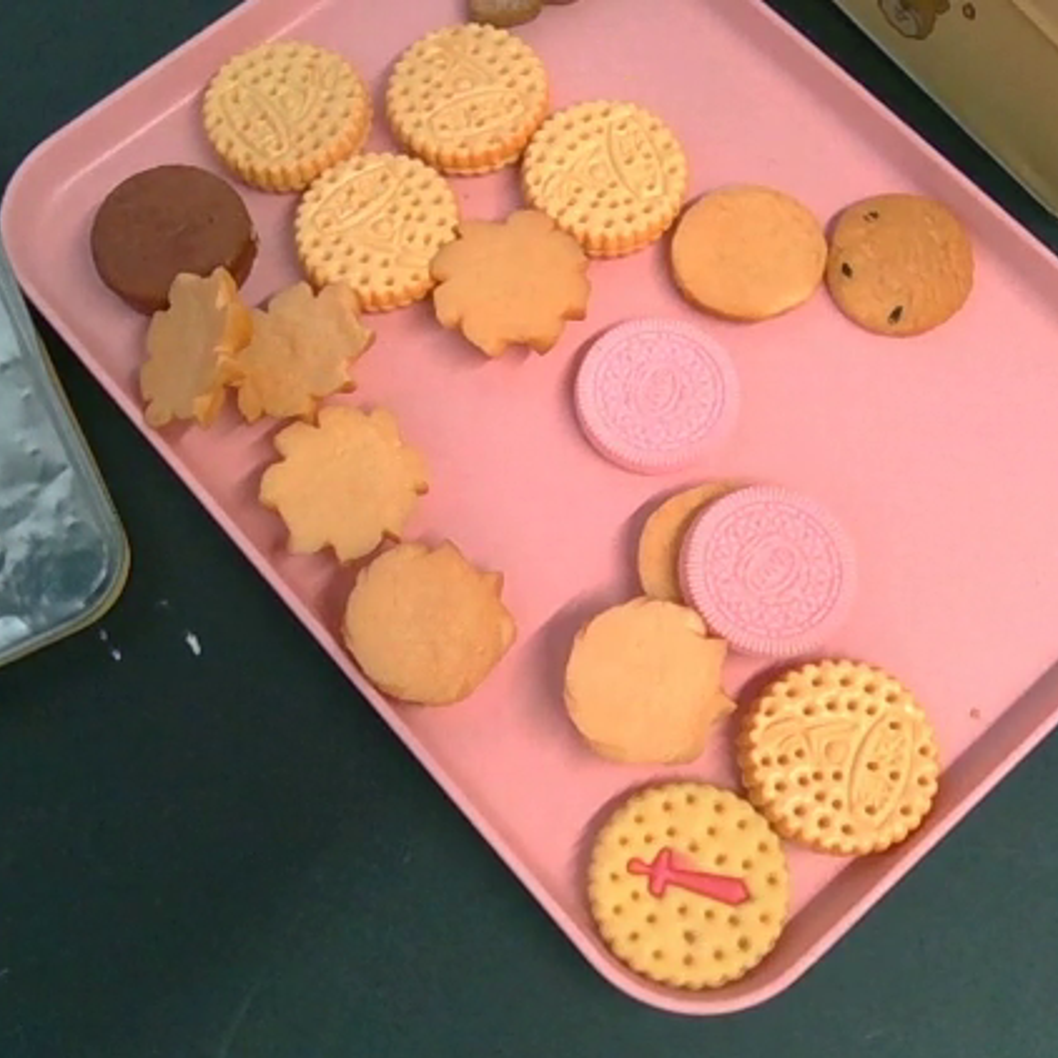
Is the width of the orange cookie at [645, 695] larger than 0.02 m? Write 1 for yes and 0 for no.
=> 1
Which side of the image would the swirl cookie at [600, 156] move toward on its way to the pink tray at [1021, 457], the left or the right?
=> right
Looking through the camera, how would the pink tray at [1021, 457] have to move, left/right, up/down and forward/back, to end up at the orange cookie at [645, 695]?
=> left 0.104 m, down 0.062 m, back 0.027 m
